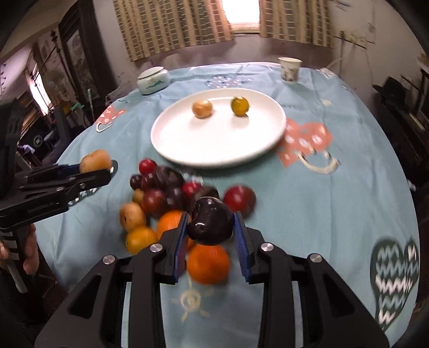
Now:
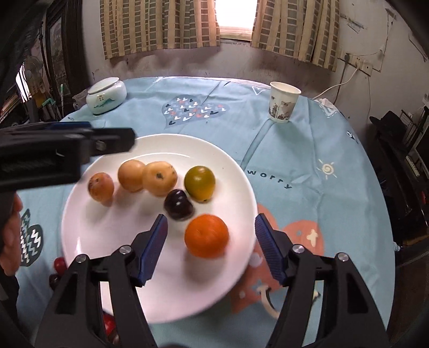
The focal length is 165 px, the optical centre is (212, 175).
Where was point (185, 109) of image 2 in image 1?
[222, 82]
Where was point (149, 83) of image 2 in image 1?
[185, 71]
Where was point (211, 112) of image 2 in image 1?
[242, 82]
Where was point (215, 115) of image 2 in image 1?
[245, 83]
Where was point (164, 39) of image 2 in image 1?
[185, 38]
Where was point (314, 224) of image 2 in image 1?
[321, 124]
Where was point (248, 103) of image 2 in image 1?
[266, 74]
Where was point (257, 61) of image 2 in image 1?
[268, 49]
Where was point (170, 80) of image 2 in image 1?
[202, 68]
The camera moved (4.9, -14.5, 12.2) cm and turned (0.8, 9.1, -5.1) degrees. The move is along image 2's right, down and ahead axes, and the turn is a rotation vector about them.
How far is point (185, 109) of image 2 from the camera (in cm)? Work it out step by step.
Same point in image 1: (222, 82)
Lens distortion: too large to triangulate
Depth by eye ≈ 37.6 cm
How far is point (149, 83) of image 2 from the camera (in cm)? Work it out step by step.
Same point in image 1: (185, 71)
Lens distortion: too large to triangulate
Depth by eye ≈ 50.9 cm
